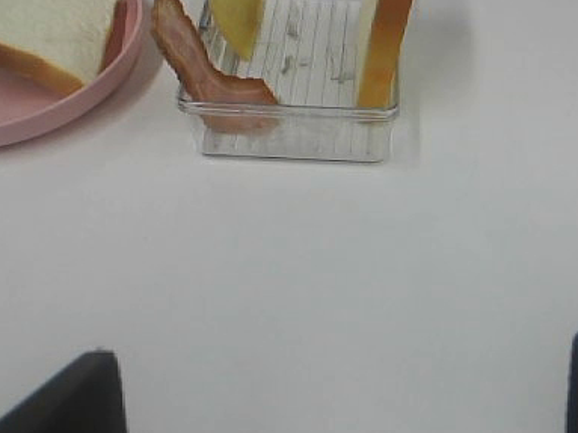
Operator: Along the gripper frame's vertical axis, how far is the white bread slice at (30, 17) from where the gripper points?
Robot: up by 0.7 centimetres
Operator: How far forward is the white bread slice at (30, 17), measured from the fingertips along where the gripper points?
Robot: 39.6 centimetres
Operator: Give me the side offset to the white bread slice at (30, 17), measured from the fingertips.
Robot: left by 18.5 centimetres
